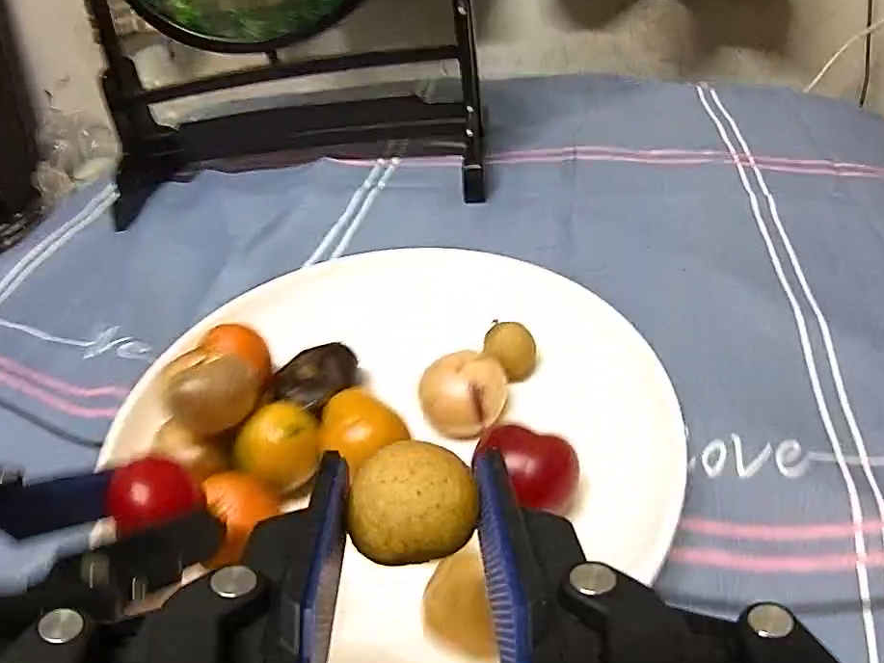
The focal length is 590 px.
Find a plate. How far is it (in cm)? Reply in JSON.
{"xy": [617, 384], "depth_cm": 25.4}
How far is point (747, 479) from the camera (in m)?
0.219
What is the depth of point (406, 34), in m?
1.044
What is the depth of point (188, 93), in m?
0.502
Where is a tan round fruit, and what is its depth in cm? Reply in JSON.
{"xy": [415, 502], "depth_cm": 10.5}
